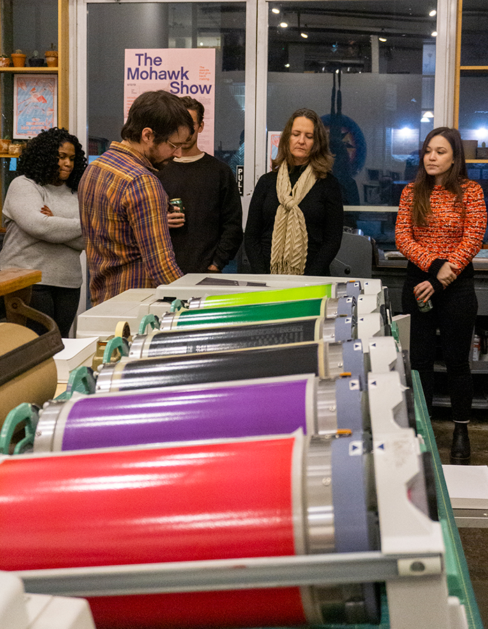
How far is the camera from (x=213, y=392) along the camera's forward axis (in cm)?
77

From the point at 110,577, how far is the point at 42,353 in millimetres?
542

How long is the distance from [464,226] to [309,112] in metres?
0.89

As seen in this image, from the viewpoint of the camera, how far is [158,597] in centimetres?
57

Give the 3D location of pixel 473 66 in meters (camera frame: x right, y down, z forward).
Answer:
(1.29, -1.39, 3.87)

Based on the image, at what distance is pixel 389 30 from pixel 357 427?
12.8ft

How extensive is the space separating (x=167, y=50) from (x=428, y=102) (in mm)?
1625

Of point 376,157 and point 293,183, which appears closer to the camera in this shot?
point 293,183

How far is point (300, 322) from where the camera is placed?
109cm

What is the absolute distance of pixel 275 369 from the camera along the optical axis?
2.92 ft

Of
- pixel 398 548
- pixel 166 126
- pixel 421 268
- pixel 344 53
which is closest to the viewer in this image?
pixel 398 548

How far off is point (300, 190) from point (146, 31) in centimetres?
183

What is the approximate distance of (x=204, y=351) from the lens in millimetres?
1019

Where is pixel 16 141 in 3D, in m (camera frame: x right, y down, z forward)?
(-1.42, -1.08, 4.31)

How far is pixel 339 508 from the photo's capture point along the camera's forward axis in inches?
22.1

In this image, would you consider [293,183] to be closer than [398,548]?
No

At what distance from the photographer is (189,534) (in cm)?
56

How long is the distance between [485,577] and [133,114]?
1814mm

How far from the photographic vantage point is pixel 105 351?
3.34ft

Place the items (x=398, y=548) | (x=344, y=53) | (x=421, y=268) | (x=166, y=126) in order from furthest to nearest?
(x=344, y=53), (x=421, y=268), (x=166, y=126), (x=398, y=548)

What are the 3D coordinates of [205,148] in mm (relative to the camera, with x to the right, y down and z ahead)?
(-241, -1033, 4297)

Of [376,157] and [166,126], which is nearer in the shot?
[166,126]

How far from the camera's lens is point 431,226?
315cm
